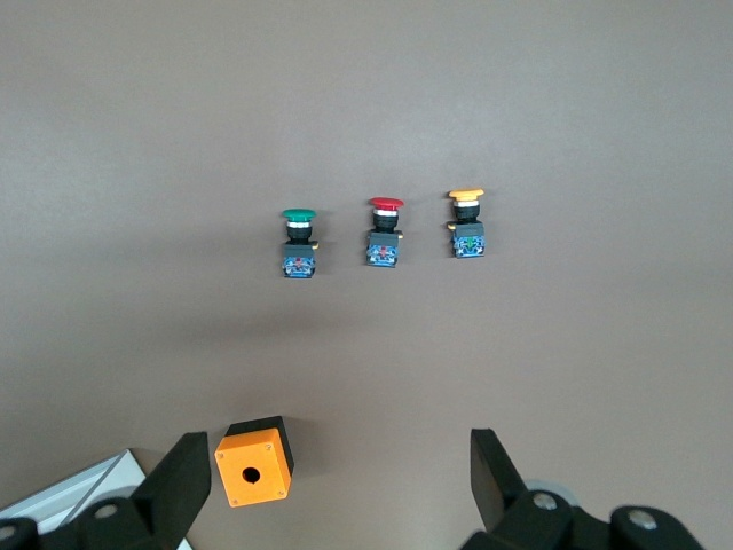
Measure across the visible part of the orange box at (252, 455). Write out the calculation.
Physical size ≈ 9.8 cm
Edge pixels: (245, 421), (263, 501)
Size in pixels = √((263 - 245)² + (501 - 421)²) = 82 px
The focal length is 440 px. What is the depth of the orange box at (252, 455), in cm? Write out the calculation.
Depth = focal length · physical size / size in pixels = 440 · 9.8 / 82 = 52.6 cm
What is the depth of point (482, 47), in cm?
48.8
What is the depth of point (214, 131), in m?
0.51
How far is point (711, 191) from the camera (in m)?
0.52
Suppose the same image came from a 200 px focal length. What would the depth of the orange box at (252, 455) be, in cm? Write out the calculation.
Depth = focal length · physical size / size in pixels = 200 · 9.8 / 82 = 23.9 cm
